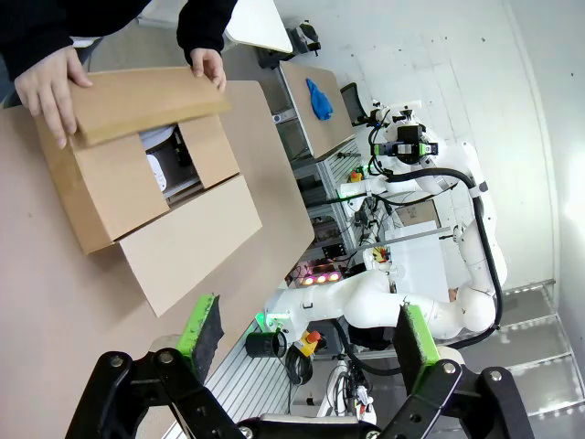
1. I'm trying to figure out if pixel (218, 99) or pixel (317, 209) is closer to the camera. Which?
Pretty sure it's pixel (218, 99).
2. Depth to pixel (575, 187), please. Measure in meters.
That's 2.08 m.
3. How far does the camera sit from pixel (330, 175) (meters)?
The camera is 1.95 m from pixel (330, 175).
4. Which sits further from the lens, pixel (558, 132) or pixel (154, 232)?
pixel (558, 132)
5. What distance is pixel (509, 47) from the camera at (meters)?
It's 2.34 m away.
